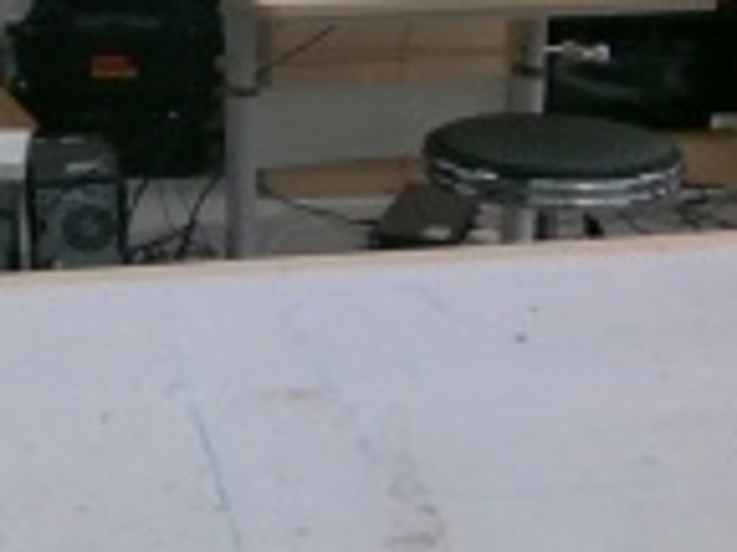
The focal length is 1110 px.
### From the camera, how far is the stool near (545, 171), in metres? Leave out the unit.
1.32

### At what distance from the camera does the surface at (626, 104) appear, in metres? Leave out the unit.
3.00

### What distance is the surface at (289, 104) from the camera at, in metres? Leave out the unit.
2.54

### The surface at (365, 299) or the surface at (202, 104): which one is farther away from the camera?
surface at (202, 104)

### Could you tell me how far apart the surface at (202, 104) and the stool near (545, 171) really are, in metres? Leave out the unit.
1.73

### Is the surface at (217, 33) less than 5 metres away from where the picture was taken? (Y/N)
Y.

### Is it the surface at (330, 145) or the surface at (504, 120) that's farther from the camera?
surface at (330, 145)

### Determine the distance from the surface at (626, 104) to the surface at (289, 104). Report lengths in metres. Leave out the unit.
0.97

